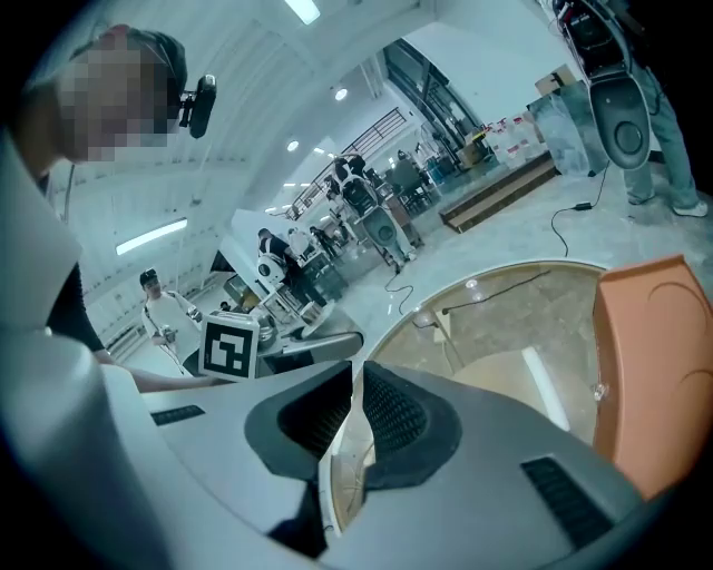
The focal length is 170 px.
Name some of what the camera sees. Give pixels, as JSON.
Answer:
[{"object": "box", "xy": [652, 357]}]

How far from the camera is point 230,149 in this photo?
1855 mm

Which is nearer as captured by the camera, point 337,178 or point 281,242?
point 337,178

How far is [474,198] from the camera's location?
169.6 centimetres

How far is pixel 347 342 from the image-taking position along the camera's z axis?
189mm

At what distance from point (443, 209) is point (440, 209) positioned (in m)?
0.104

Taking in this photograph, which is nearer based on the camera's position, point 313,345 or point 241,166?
point 313,345

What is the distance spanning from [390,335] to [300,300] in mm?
2531

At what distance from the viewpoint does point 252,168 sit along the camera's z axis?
242.5cm

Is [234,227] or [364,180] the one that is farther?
[234,227]

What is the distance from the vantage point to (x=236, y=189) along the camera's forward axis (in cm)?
263.1

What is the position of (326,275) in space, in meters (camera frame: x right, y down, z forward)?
(-0.523, -0.056, 2.884)

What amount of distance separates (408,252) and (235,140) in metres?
3.042

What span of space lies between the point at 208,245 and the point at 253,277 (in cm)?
141.9

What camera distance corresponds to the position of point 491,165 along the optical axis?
6.327ft

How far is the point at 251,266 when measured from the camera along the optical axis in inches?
136.28

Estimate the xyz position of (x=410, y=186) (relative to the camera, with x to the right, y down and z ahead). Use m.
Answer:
(0.864, -1.495, 2.456)

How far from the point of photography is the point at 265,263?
2132mm
